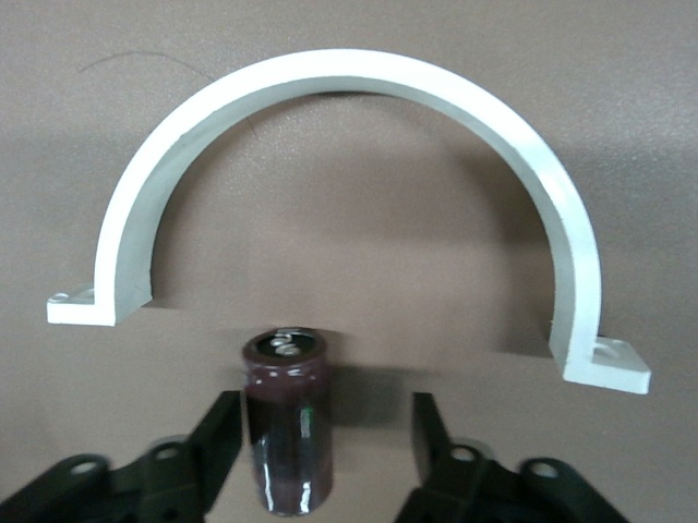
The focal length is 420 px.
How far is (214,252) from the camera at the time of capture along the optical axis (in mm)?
157

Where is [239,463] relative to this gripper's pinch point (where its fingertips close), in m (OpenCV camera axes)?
(-0.038, 0.023, 0.017)

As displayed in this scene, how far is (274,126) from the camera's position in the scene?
143mm

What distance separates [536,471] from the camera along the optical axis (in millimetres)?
104

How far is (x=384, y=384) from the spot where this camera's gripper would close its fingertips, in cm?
2.8

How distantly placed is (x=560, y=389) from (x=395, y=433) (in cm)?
6.6

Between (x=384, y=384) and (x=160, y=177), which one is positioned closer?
(x=160, y=177)

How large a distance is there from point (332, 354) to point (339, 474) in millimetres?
56

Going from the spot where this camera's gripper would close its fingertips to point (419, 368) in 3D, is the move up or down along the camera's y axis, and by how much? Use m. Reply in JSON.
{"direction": "up", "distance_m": 0.023}

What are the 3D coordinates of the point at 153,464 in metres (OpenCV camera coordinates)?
(-0.051, 0.051, 0.108)

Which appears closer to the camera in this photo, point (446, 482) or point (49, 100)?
point (446, 482)

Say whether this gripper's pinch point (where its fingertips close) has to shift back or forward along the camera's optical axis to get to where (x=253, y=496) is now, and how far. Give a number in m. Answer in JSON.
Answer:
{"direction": "forward", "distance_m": 0.021}

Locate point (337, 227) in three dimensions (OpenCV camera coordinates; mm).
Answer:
(-5, -14, 151)

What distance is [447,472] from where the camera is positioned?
4.13 inches

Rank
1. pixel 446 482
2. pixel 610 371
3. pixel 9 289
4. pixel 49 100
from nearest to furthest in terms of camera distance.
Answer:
pixel 446 482 < pixel 610 371 < pixel 49 100 < pixel 9 289

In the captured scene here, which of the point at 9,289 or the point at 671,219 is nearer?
the point at 671,219

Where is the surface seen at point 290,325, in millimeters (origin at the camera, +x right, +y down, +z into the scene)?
(-24, 23, 162)

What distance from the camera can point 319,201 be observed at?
14.9 centimetres

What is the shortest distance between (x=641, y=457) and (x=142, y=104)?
22.8 cm

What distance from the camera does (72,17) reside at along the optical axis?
0.461 feet

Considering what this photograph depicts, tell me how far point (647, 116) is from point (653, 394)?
3.95 inches

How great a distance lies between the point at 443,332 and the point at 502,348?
0.074 feet

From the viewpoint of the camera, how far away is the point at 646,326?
150 millimetres

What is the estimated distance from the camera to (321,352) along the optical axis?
5.63 inches

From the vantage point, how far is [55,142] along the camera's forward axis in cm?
15.2

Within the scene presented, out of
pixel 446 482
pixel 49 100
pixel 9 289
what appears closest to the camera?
pixel 446 482

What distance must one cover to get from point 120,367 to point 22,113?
0.335 ft
